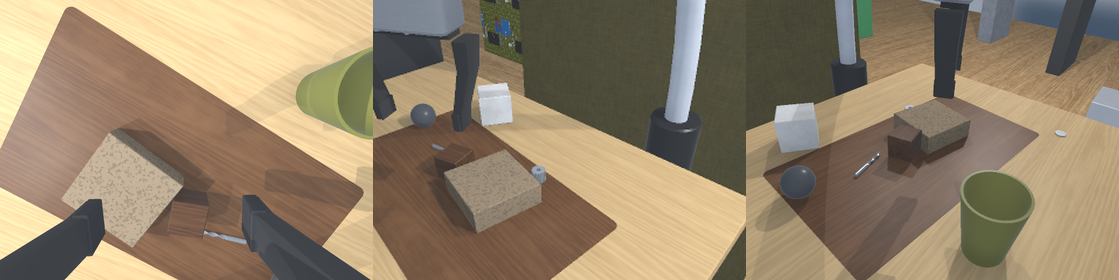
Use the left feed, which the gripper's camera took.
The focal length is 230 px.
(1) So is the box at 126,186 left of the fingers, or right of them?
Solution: left
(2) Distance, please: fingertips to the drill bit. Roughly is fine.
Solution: about 172 mm
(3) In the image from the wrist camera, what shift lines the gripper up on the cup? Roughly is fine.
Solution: 186 mm to the right, then 76 mm up
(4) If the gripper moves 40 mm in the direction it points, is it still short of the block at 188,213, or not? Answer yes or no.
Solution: yes
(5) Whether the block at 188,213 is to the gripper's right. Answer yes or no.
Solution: yes
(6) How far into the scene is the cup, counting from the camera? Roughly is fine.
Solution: about 243 mm
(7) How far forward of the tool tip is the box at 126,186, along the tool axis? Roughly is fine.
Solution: about 95 mm
